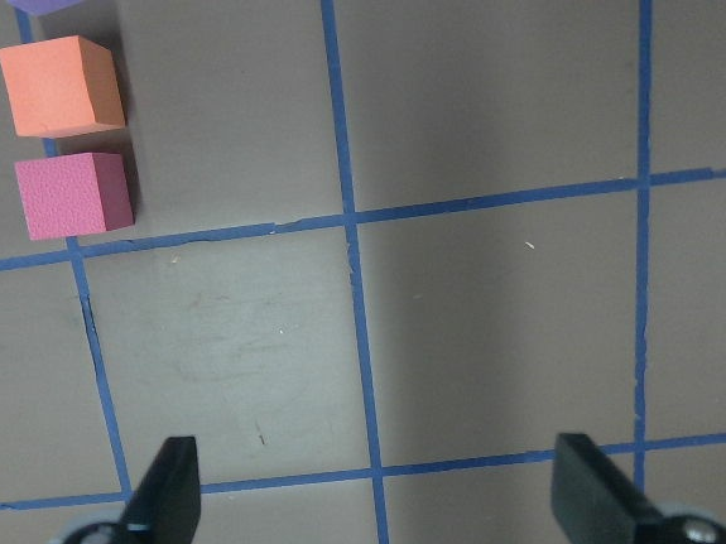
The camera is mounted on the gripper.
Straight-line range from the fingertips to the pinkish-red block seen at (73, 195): 367 millimeters.
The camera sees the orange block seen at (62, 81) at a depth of 422 millimeters.
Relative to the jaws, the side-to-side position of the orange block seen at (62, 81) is 211 millimeters to the left.
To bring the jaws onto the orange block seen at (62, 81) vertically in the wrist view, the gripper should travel 138 millimeters up.
